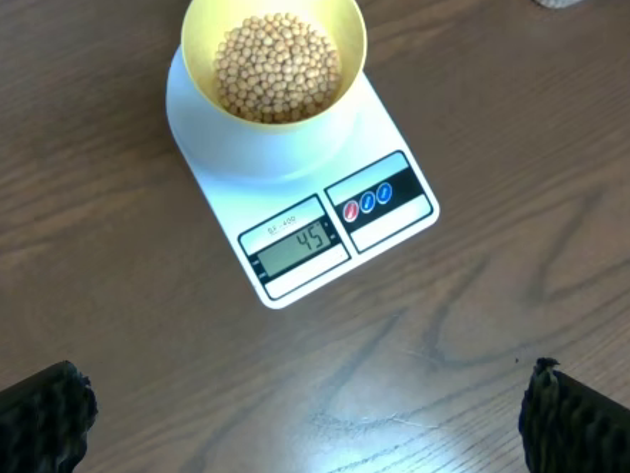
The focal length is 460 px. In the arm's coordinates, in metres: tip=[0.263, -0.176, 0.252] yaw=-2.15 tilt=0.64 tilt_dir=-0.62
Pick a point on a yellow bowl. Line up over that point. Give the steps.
Yellow bowl: at (227, 6)
Where the gripper would land: (299, 339)
Error right in the picture ≈ -0.055 m
Error up in the picture ≈ 0.230 m
Picture right, in the arm's axes = (cos(yaw), sin(yaw)) = (cos(-2.15), sin(-2.15)) = (-0.547, -0.837)
Picture up, in the arm's axes = (-sin(yaw), cos(yaw)) = (0.837, -0.547)
Move = error right · picture right + error up · picture up = -0.055 · (-0.547, -0.837) + 0.230 · (0.837, -0.547) = (0.223, -0.080) m
Target = tip + move = (0.263, -0.176) + (0.223, -0.080) = (0.486, -0.256) m
Distance to move = √(0.223² + (-0.080)²) = 0.237 m
Lined up to begin with (within 0.02 m)? 0.237 ≥ 0.02, so no
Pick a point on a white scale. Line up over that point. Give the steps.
White scale: at (312, 224)
Where the gripper would land: (299, 339)
Error right in the picture ≈ 0.008 m
Error up in the picture ≈ 0.084 m
Picture right, in the arm's axes = (cos(yaw), sin(yaw)) = (cos(-2.15), sin(-2.15)) = (-0.547, -0.837)
Picture up, in the arm's axes = (-sin(yaw), cos(yaw)) = (0.837, -0.547)
Move = error right · picture right + error up · picture up = 0.008 · (-0.547, -0.837) + 0.084 · (0.837, -0.547) = (0.066, -0.053) m
Target = tip + move = (0.263, -0.176) + (0.066, -0.053) = (0.329, -0.229) m
Distance to move = √(0.066² + (-0.053)²) = 0.085 m
Lined up to begin with (within 0.02 m)? 0.085 ≥ 0.02, so no
